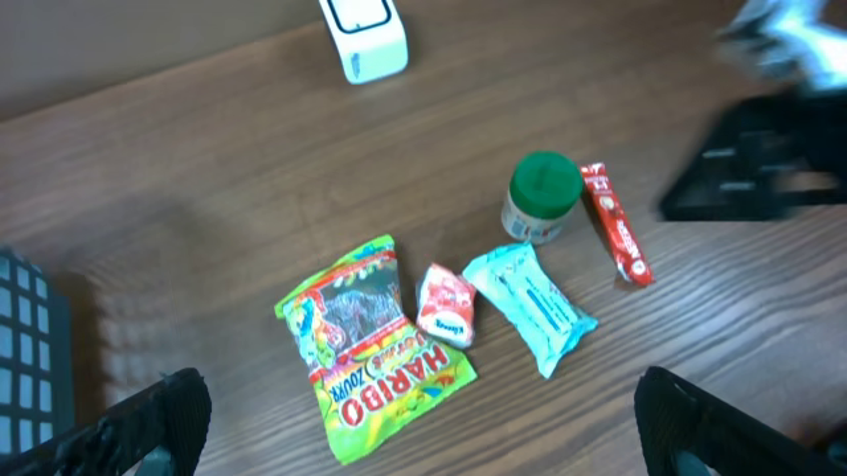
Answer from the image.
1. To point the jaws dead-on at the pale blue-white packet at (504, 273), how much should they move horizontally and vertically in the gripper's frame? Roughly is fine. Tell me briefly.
It's 3 inches to the right and 6 inches down.
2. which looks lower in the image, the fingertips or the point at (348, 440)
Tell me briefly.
In the image, the point at (348, 440) appears lower than the fingertips.
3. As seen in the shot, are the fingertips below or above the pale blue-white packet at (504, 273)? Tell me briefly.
In the shot, the fingertips are below the pale blue-white packet at (504, 273).
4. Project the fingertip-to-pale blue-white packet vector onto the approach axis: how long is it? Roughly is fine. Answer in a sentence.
Counting only the direction the gripper points, the pale blue-white packet is ahead of the jaw tips by 11 inches.
